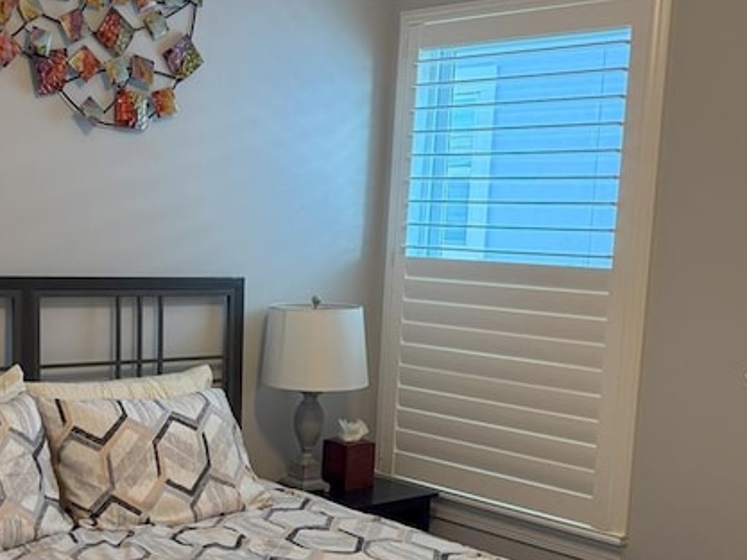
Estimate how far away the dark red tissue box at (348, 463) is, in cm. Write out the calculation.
Edge pixels: (341, 439), (341, 495)
Physical size ≈ 19.0 cm
Apparent size = 495 - 439 = 56 px
Focal length ≈ 1100 px
Distance from the camera = focal length · physical size / apparent size = 1100 · 19.0 / 56 = 373.2 cm
